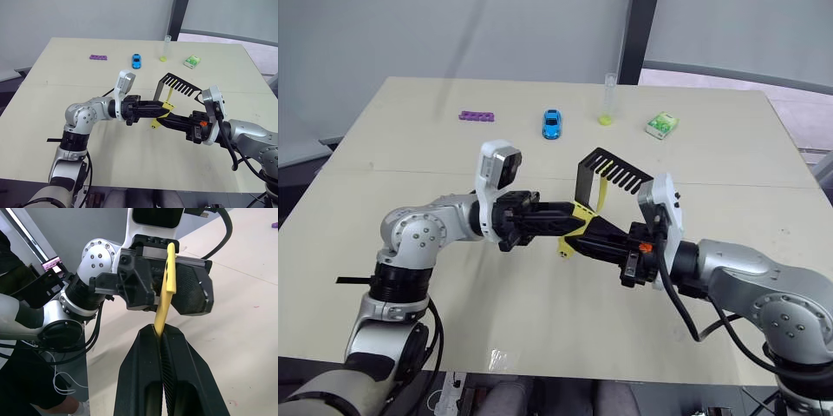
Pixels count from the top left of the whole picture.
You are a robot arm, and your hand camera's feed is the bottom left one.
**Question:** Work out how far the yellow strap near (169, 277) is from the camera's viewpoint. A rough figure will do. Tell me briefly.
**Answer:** About 77 mm from the camera.

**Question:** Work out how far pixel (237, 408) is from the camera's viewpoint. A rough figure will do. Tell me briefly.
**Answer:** About 203 mm from the camera.

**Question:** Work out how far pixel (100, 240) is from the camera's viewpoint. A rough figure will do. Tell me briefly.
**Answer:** About 231 mm from the camera.

